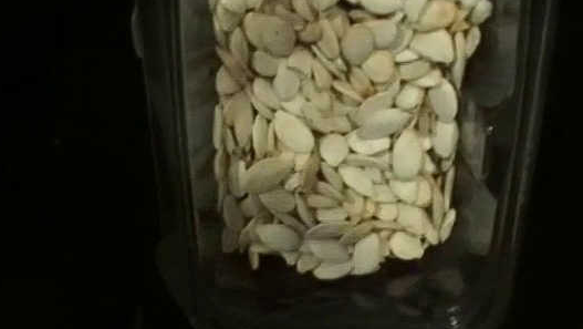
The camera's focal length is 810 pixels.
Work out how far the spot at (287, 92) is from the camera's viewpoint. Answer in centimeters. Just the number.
34.8
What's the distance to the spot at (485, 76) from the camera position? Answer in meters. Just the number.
0.330
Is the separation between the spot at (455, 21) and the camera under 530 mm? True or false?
True.
